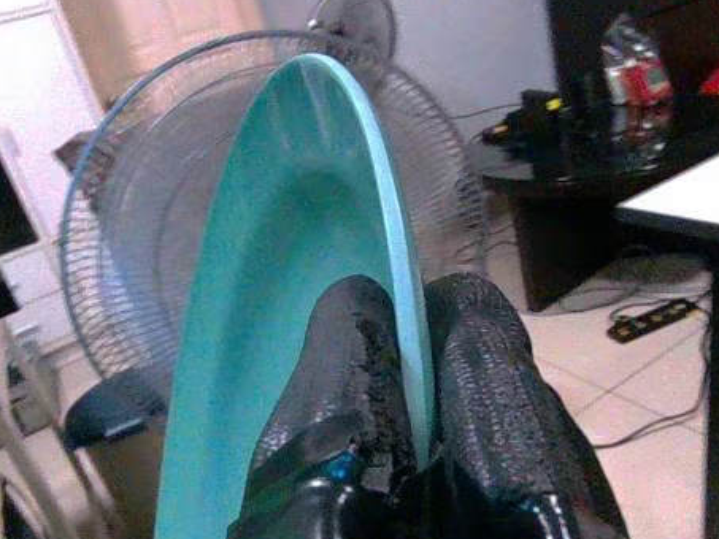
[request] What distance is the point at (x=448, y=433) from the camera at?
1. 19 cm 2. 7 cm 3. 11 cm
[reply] 2
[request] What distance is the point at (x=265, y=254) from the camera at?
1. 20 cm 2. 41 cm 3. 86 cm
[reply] 1
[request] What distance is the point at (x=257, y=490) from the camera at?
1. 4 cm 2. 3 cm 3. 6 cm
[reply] 3
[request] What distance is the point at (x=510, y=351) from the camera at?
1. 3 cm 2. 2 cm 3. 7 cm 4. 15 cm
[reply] 3
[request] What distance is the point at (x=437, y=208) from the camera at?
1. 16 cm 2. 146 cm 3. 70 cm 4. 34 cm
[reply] 3
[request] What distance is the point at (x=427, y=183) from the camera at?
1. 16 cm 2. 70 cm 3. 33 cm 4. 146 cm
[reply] 2
